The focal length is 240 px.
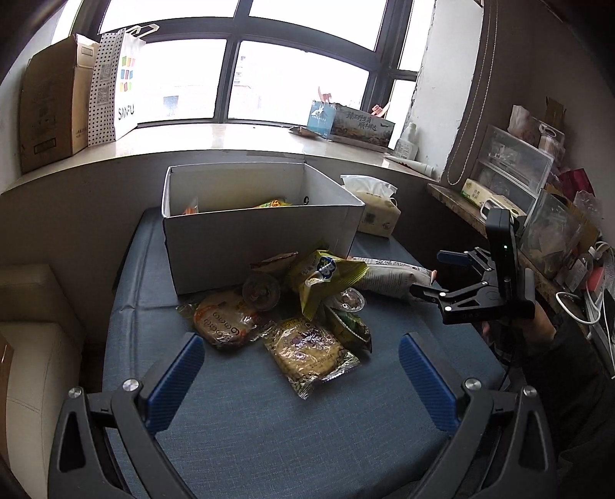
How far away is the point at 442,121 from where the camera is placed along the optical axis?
65.3cm

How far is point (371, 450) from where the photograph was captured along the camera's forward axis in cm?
18.4

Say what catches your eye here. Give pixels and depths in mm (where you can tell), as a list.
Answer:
- blue table mat (269, 415): 202 mm
- beige seat (27, 346)
- cluttered shelf (538, 207)
- yellow-green crisp bag (321, 276): 282 mm
- white cardboard box (265, 234): 300 mm
- long white snack bag (392, 276): 350 mm

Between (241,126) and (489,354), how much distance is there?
3.329 feet

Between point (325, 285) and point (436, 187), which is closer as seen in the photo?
point (325, 285)

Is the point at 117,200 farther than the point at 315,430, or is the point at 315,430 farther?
the point at 117,200

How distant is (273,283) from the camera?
11.69 inches

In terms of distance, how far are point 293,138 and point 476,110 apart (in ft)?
2.262

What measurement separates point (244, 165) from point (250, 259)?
22.0 centimetres

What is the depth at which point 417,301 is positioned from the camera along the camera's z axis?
1.250 ft

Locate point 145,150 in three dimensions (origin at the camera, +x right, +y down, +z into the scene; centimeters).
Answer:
(-35.8, -26.2, 39.8)

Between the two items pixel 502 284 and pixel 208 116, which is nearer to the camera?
pixel 502 284

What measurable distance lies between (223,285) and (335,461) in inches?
10.39

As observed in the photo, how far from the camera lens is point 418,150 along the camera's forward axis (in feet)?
2.612

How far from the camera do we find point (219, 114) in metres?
0.806

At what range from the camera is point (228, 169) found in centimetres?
40.9

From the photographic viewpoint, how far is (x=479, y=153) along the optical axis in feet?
2.234

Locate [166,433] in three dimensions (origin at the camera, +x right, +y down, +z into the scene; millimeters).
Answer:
(-132, 161, 157)
